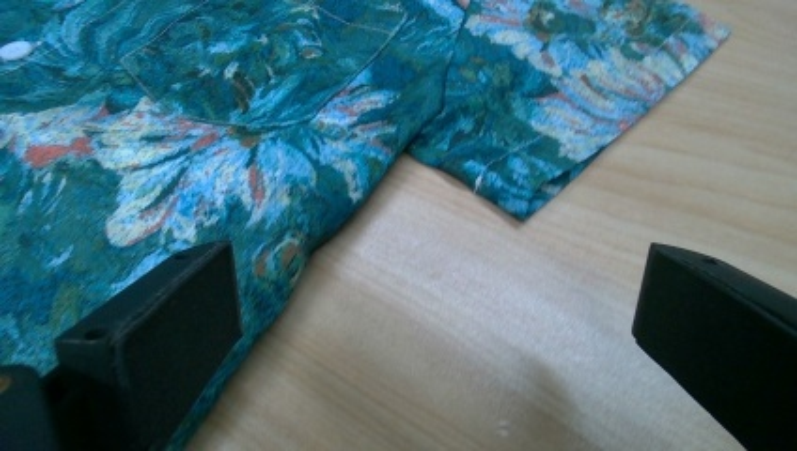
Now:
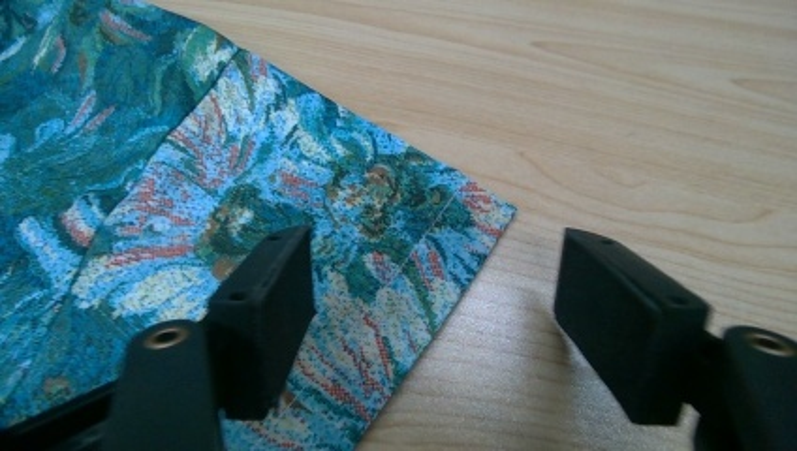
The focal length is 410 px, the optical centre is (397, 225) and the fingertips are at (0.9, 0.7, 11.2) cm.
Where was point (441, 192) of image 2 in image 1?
[681, 16]
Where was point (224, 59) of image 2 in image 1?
out of view
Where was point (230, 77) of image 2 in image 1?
out of view
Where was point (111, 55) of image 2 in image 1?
out of view
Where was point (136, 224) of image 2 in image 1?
[490, 4]
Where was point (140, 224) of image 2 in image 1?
[492, 5]
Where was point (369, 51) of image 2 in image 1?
out of view
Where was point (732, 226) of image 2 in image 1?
out of view
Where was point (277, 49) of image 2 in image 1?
out of view
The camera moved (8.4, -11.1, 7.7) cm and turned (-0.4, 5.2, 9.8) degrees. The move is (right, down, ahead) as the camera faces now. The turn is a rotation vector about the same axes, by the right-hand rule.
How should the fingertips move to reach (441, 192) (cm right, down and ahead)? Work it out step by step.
In image 1: (681, 16)
Lens distortion: small
With the camera's turn undone = (681, 16) rotated by (0.4, -5.2, -9.8) degrees = (593, -17)
Shift in y = -17 - 192 = -209 px
Pixels from centre = -17 - 225 = -242 px
Depth = (focal length * move down - pixels from centre * move ahead) / shift = (410 * (-11.1) - (-242) * 7.7) / (-209) = (-4551 - (-1863.4)) / (-209) = -2687.6 / (-209) = 12.9 cm
Right of the camera = (x - centre x) * depth / focal length = (441 - 397) * 12.9 / 410 = 1.4 cm
Down from the camera = (y - centre y) * depth / focal length = (192 - 225) * 12.9 / 410 = -1.0 cm
From the fingertips = (right, down, depth) - fingertips = (1.4, -1.0, 12.9) - (0.9, 0.7, 11.2) = (0.5, -1.7, 1.7) cm
If I closed now, would that point be between the fingertips? no
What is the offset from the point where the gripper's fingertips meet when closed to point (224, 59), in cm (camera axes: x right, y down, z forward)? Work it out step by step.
In image 1: out of view, so can't triangulate
Depth ≈ 15.1 cm
Right of the camera = (x - centre x) * depth / focal length = (224 - 397) * 15.1 / 410 = -6.4 cm
Down from the camera = (y - centre y) * depth / focal length = (59 - 225) * 15.1 / 410 = -6.1 cm
From the fingertips = (right, down, depth) - fingertips = (-6.4, -6.1, 15.1) - (0.9, 0.7, 11.2) = (-7.3, -6.8, 3.9) cm
If I closed now, would that point be between the fingertips? no
